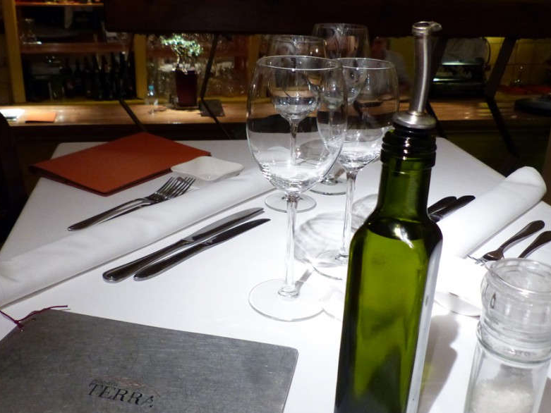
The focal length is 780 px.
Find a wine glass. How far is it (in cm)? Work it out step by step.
Location: (295, 154)
Edge pixels: (285, 318), (299, 58)
Apparent size = √((299 - 285)² + (318 - 58)²) = 260 px
Physical size ≈ 21.1 cm
Depth = focal length × physical size / apparent size = 780 × 21.1 / 260 = 63.3 cm
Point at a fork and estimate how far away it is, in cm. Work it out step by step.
Location: (137, 204)
Edge pixels: (68, 229), (195, 179)
Apparent size = √((195 - 68)² + (229 - 179)²) = 136 px
Physical size ≈ 15.0 cm
Depth = focal length × physical size / apparent size = 780 × 15.0 / 136 = 86.0 cm
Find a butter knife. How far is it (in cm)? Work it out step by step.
Location: (180, 244)
Edge pixels: (104, 280), (260, 207)
Apparent size = √((260 - 104)² + (280 - 207)²) = 172 px
Physical size ≈ 16.6 cm
Depth = focal length × physical size / apparent size = 780 × 16.6 / 172 = 75.3 cm
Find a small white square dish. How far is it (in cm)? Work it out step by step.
Location: (207, 169)
Edge pixels: (171, 169), (243, 168)
Apparent size = √((243 - 171)² + (169 - 168)²) = 72 px
Physical size ≈ 8.8 cm
Depth = focal length × physical size / apparent size = 780 × 8.8 / 72 = 95.3 cm
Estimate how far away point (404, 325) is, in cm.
49.4
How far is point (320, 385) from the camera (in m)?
0.580
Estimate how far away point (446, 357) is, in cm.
60.9
